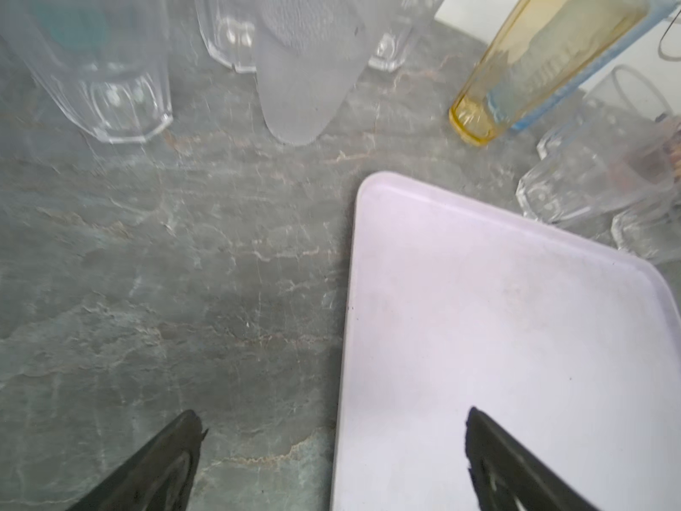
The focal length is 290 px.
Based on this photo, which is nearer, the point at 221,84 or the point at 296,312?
the point at 296,312

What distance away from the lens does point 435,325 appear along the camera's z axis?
224 mm

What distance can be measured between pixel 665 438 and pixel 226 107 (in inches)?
18.73

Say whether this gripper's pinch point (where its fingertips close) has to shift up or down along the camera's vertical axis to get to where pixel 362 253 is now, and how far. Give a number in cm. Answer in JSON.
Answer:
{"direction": "up", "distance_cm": 5.4}

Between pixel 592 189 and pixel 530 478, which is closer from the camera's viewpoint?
pixel 530 478

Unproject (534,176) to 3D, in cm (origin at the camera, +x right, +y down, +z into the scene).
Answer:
(20.7, -7.8, 31.1)

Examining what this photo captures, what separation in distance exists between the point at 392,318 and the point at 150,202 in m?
0.182

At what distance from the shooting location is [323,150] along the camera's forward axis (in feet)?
0.825

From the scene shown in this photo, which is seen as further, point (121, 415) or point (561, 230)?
point (561, 230)

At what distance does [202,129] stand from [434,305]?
0.222 metres

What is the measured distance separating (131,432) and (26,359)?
0.062 meters

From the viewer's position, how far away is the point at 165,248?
0.180m

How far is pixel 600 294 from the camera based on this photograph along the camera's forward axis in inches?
12.06

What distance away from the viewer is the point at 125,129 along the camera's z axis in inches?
7.56

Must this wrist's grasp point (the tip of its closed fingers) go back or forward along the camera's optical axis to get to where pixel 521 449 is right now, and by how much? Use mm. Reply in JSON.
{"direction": "back", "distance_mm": 19}

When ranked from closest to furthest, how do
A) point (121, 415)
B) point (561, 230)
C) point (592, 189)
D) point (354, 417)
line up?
1. point (121, 415)
2. point (354, 417)
3. point (592, 189)
4. point (561, 230)

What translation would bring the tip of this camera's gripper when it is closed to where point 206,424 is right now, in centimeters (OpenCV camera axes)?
(-7.1, 3.5, 6.2)

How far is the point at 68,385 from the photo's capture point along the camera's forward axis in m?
0.141

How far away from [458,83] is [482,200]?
0.529ft

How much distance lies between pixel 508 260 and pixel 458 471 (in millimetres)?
177

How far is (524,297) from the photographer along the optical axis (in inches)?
10.52

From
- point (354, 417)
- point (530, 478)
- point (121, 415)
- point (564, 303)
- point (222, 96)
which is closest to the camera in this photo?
point (530, 478)

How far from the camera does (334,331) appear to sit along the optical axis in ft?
0.650

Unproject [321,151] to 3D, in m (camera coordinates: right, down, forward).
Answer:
(-0.017, -0.084, 0.250)

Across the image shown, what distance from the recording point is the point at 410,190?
25.9 centimetres

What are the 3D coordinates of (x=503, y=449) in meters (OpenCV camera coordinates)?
(0.042, 0.047, 0.074)

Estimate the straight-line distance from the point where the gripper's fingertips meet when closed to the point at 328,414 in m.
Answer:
0.094
